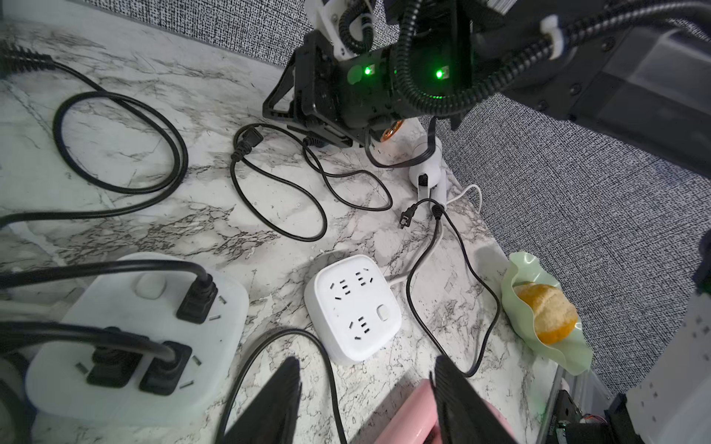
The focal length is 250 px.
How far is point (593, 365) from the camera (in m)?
0.587
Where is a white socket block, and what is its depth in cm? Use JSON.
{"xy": [351, 304], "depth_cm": 25.8}
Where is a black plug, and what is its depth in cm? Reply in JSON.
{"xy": [196, 304], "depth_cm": 16.9}
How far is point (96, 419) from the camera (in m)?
0.130
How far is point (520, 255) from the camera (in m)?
0.509
